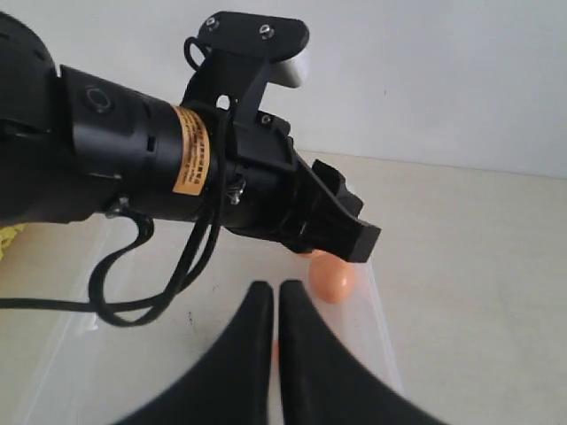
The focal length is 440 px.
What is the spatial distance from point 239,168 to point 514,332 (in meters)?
0.332

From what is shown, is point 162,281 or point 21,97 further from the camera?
point 162,281

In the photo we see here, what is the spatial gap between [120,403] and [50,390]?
2.23 inches

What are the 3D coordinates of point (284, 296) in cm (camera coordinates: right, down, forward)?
(0.1, 2.5, 10.6)

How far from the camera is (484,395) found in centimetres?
35.4

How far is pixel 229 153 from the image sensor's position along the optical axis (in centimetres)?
20.6

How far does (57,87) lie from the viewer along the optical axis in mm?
157

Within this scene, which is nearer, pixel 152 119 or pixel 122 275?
pixel 152 119

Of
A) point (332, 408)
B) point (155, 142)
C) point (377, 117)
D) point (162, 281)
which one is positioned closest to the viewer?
point (332, 408)

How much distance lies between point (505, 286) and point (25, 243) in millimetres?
514

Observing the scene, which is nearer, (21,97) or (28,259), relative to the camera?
(21,97)

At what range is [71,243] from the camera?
488mm

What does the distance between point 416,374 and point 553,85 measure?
14.66 inches

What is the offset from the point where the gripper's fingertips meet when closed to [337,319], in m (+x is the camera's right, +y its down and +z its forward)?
(0.052, 0.085, 0.287)

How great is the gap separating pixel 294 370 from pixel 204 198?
0.130 meters

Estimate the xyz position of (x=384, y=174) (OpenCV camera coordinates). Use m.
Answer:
(0.141, -0.026, 0.601)

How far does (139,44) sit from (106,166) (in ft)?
1.574

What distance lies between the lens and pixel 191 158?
0.190m

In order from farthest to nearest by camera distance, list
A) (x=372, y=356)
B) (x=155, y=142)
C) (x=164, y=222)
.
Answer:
(x=164, y=222) > (x=372, y=356) > (x=155, y=142)

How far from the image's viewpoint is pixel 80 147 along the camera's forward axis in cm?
15.3

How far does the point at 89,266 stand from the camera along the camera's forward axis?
17.98 inches

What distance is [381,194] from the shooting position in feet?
1.853

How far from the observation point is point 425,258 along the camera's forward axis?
474 mm

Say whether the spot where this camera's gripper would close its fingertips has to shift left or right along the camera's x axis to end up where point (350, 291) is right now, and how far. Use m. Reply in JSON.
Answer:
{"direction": "right", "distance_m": 0.066}

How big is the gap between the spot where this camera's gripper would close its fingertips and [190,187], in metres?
0.090

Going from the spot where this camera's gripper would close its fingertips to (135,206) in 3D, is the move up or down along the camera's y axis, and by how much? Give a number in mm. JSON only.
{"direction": "up", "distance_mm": 26}

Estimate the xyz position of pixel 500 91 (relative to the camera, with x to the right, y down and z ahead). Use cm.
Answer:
(26.2, -12.3, 52.9)
